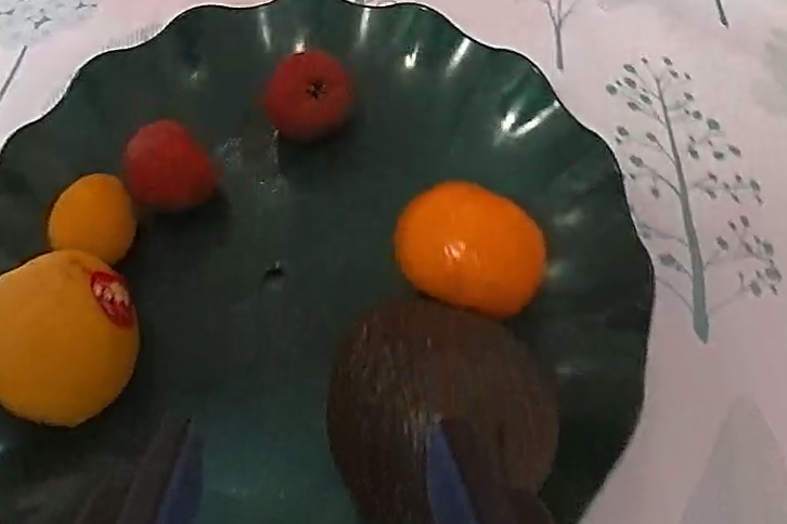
<question>If this image were a map with north pointing up, which of the dark red fruit at 308,101 or the yellow fruit at 54,336 would lie further north?</question>
<answer>the dark red fruit</answer>
<question>Were this image turned on its side clockwise, would the yellow fruit at 54,336 be shown below or above the dark red fruit at 308,101?</question>
<answer>above</answer>
<question>If the yellow fruit at 54,336 rolls and bumps the dark red fruit at 308,101, does the dark red fruit at 308,101 get pushed right or left as the camera sees it?</question>
<answer>right</answer>
<question>If the screen darkens row by row starting at the bottom, which of the dark red fruit at 308,101 or the yellow fruit at 54,336 goes dark first?</question>
<answer>the yellow fruit</answer>
